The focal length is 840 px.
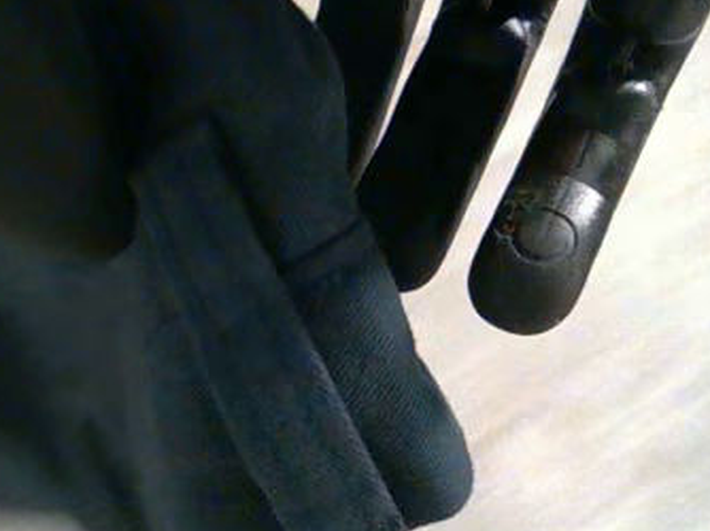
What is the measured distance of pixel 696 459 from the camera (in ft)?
2.176

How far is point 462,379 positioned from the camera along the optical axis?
2.097 feet

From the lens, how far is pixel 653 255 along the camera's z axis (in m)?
0.701

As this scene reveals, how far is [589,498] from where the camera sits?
637mm

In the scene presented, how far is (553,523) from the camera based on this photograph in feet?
2.054

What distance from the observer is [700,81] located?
2.448 feet

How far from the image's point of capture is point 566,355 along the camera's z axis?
2.180 feet
